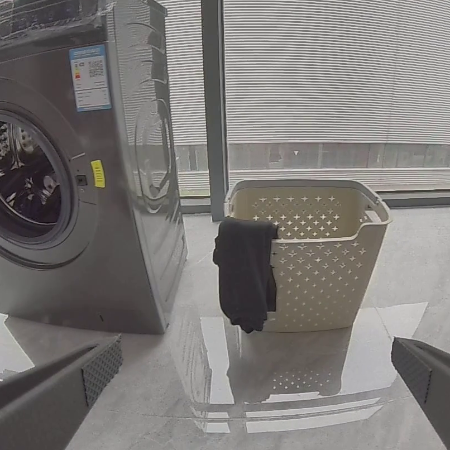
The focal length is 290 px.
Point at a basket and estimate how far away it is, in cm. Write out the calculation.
Location: (332, 223)
Edge pixels: (308, 179), (308, 330)
Apparent span = 330 − 179 = 151 px
Actual span ≈ 41.6 cm
Distance = focal length × actual span / apparent span = 290 × 41.6 / 151 = 79.9 cm
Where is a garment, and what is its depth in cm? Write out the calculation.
Location: (243, 244)
Edge pixels: (219, 274), (273, 276)
Apparent span = √((273 − 219)² + (276 − 274)²) = 54 px
Actual span ≈ 11.3 cm
Distance = focal length × actual span / apparent span = 290 × 11.3 / 54 = 60.7 cm
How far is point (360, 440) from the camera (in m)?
0.46
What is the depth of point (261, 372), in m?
0.63
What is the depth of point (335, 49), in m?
1.12
